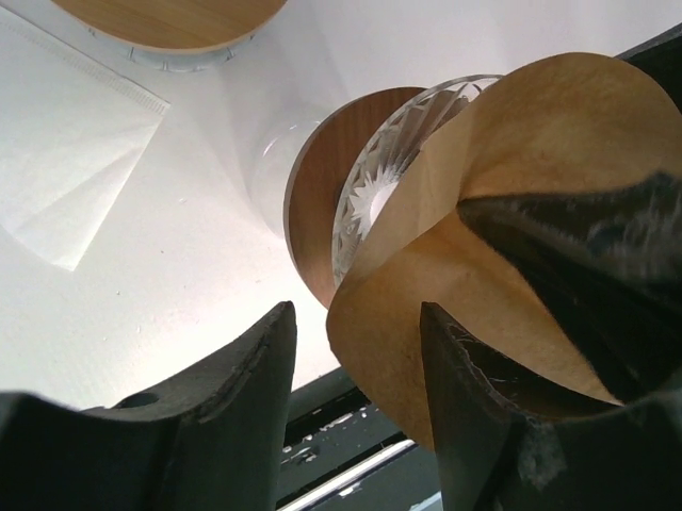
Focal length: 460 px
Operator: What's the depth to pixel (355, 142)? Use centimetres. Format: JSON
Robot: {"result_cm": 17.0}
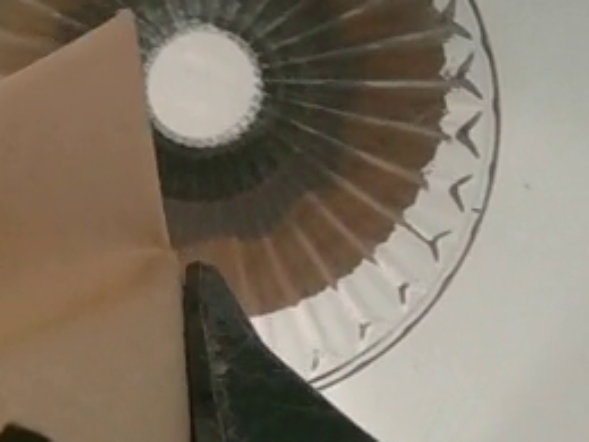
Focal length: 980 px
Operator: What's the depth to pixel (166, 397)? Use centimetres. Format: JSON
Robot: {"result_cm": 9.2}
